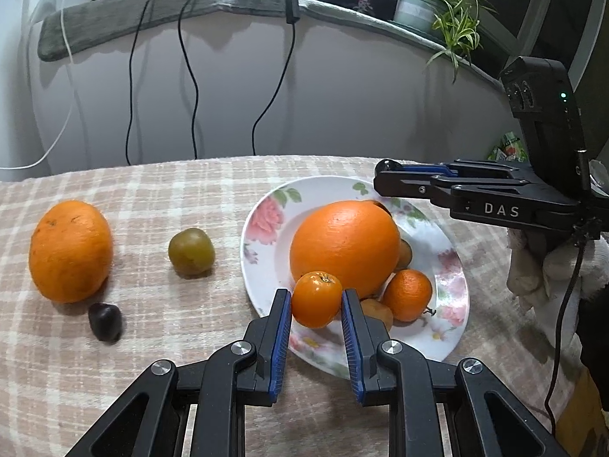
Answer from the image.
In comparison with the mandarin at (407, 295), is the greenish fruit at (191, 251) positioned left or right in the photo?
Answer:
Left.
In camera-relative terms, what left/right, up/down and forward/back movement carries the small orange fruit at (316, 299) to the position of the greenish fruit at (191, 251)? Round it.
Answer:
Left 8 cm, up 2 cm, forward 5 cm.
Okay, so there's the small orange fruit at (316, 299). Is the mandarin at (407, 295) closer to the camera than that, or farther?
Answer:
Farther.
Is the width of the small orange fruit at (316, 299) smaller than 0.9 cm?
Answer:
No.
